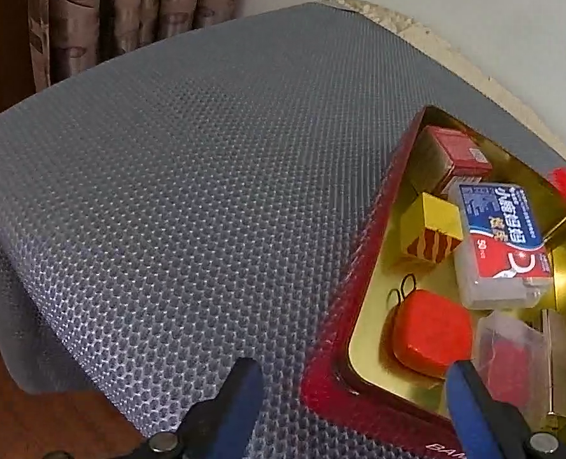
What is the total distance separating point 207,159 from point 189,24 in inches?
23.12

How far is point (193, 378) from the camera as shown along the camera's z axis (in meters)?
0.185

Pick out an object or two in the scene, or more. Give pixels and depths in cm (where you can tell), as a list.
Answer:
- red box [455, 152]: 26.7 cm
- clear box [506, 362]
- orange case [430, 337]: 20.8 cm
- yellow block [433, 229]: 23.4 cm

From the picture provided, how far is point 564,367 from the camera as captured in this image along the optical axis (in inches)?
8.17

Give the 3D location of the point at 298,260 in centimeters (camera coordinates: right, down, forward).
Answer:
(1.0, 2.0, 24.4)

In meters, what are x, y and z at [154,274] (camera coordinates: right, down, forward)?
(-0.074, 0.024, 0.215)

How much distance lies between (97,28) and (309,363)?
66.3 centimetres

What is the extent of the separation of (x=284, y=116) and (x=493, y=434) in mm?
300

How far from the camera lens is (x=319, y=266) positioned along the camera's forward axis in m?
0.245

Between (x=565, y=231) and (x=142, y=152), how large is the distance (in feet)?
1.176

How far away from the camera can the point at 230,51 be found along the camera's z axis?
377mm

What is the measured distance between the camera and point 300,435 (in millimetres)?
180

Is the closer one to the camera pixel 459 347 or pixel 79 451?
pixel 459 347

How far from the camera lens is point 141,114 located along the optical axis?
29.3 cm

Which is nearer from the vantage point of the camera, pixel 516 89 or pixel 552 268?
pixel 552 268

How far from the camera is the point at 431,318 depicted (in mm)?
214

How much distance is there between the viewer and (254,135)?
30.5cm

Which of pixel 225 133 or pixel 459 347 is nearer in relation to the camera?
pixel 459 347
